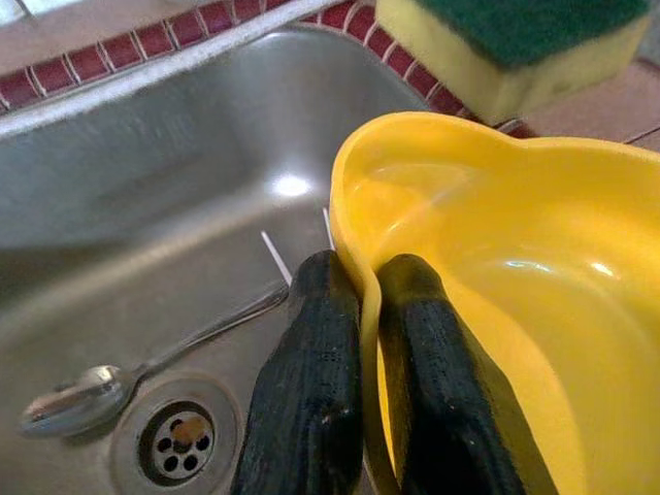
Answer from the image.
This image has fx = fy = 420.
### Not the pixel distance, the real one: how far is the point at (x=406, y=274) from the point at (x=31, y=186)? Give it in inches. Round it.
around 10 in

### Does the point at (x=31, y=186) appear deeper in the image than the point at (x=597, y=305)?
yes

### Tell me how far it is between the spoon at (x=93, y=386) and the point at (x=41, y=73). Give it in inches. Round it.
around 8 in

